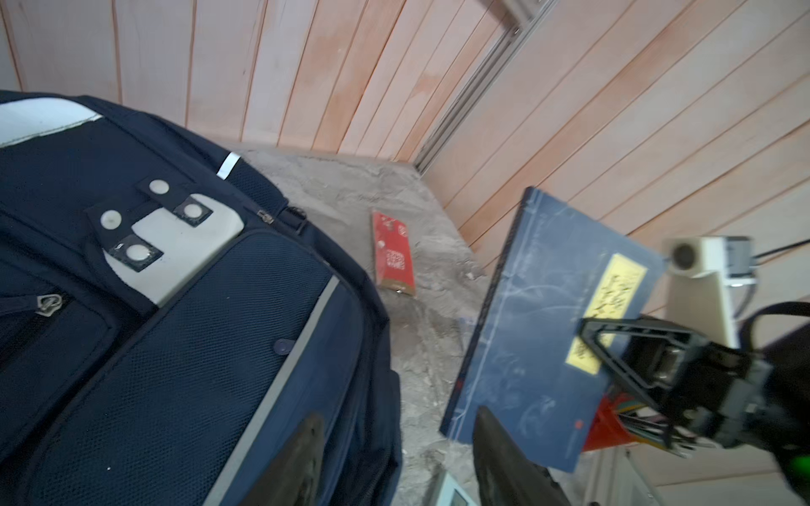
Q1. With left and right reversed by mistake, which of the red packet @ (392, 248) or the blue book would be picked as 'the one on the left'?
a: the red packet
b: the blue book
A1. b: the blue book

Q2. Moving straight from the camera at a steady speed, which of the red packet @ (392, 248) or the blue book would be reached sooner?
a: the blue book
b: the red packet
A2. a: the blue book

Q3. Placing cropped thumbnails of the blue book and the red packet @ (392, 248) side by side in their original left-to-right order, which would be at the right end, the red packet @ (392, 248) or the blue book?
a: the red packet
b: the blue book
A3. b: the blue book

